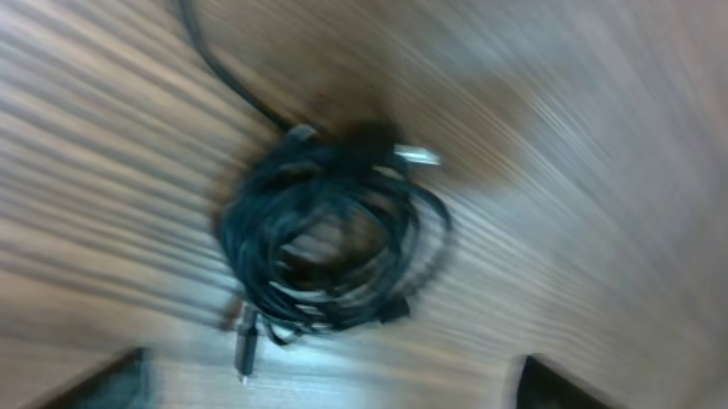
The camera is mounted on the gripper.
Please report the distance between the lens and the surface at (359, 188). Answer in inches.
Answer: 8.6 in
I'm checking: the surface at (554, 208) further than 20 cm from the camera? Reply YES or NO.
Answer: YES
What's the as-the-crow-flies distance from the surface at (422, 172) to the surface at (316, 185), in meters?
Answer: 0.056 m
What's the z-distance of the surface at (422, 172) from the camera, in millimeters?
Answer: 231 mm
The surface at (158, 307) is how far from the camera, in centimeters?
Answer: 20.9 cm
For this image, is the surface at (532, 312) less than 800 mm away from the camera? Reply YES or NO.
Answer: YES
